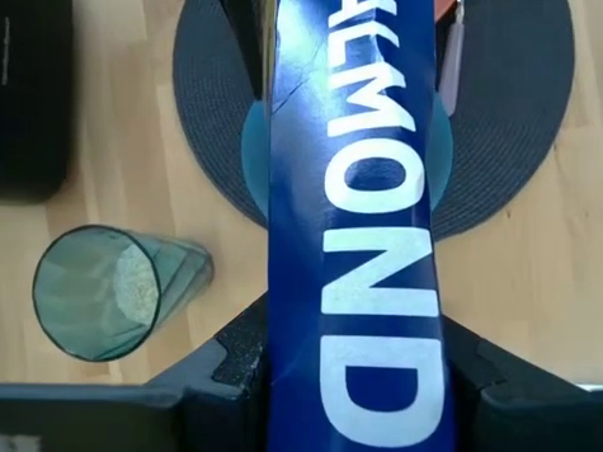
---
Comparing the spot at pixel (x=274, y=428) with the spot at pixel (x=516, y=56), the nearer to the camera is the spot at pixel (x=274, y=428).
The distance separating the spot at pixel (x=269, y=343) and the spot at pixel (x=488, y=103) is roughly 39cm.
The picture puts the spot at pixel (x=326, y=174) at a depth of 8cm.
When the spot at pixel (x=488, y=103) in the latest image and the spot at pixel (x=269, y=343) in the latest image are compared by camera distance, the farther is the spot at pixel (x=488, y=103) in the latest image.
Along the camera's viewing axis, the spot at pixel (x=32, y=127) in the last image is 37cm out.
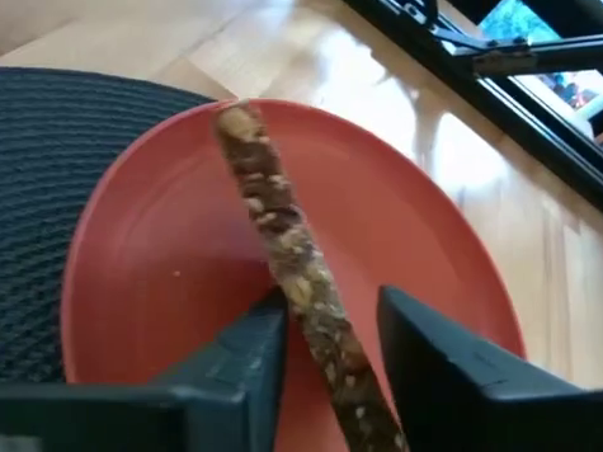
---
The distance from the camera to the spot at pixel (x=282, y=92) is 25cm.
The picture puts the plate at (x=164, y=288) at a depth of 14cm.
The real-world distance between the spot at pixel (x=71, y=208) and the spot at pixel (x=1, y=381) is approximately 6cm.
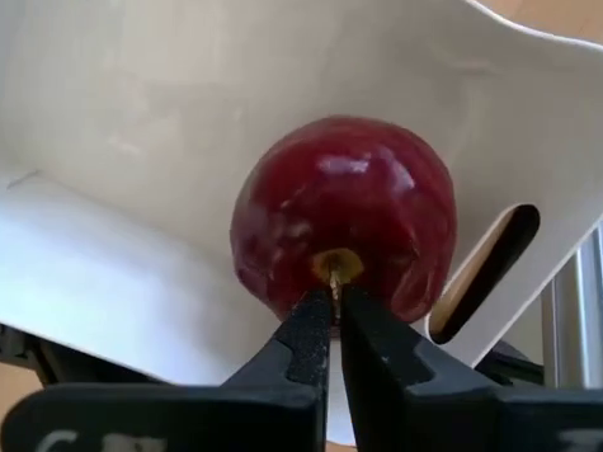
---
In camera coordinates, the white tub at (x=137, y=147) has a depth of 17cm.
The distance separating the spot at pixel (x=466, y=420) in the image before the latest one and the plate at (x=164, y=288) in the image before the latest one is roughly 11cm.
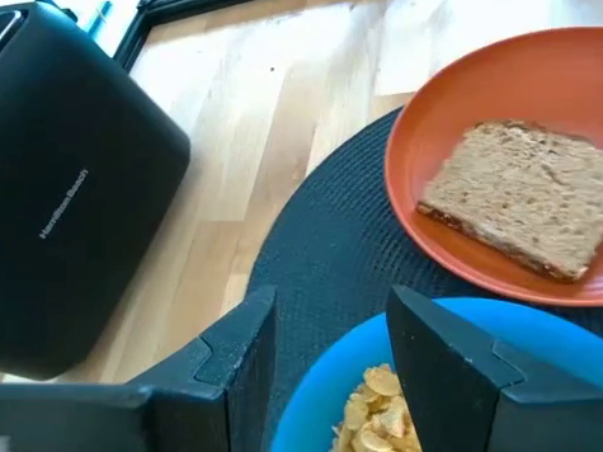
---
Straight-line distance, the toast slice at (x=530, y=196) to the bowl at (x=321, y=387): 17cm.
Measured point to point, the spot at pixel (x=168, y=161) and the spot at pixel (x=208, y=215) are 6cm apart.
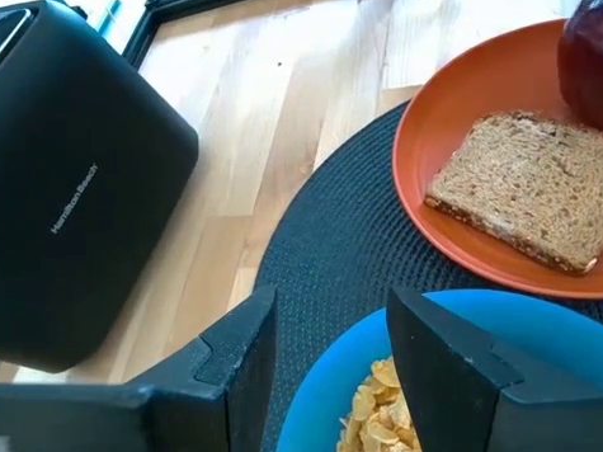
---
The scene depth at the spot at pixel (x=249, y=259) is 33cm.
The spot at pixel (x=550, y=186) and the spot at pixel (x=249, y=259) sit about 21cm from each other.
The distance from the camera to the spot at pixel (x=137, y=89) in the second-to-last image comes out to 33cm.
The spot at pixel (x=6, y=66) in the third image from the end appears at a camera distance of 16cm.
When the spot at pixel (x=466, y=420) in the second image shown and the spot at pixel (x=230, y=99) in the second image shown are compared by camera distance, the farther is the spot at pixel (x=230, y=99) in the second image shown.
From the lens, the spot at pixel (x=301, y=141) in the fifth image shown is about 37cm away.
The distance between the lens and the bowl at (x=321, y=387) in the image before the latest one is 20cm.
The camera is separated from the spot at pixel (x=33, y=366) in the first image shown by 43cm.
